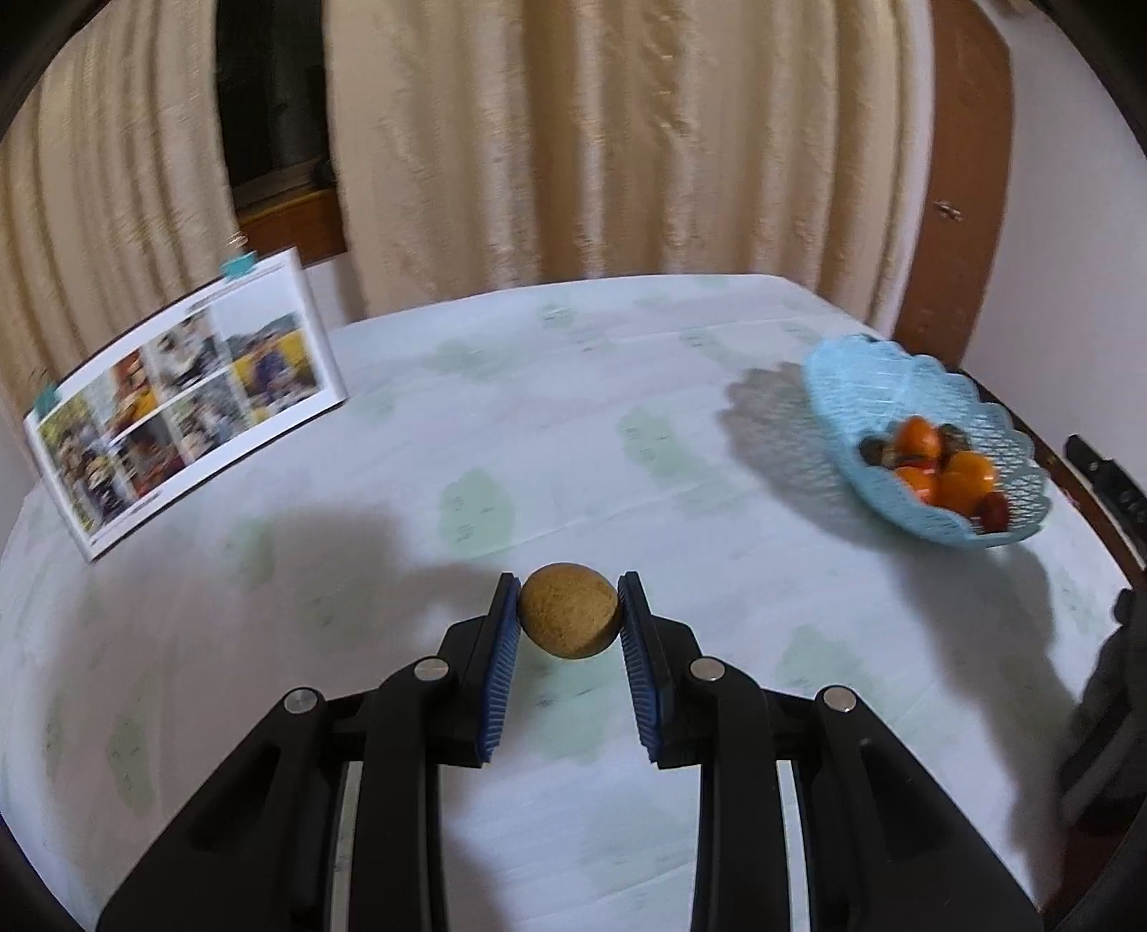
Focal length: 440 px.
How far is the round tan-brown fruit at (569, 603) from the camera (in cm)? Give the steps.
Real size ~ 2.5 cm
Edge pixels: (569, 563), (569, 659)
Size in the image = 659 - 563 = 96 px
Depth = focal length * real size / size in the image = 440 * 2.5 / 96 = 11.5 cm
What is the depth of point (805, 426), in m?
0.30
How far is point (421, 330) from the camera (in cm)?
40.0
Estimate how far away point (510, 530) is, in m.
0.24
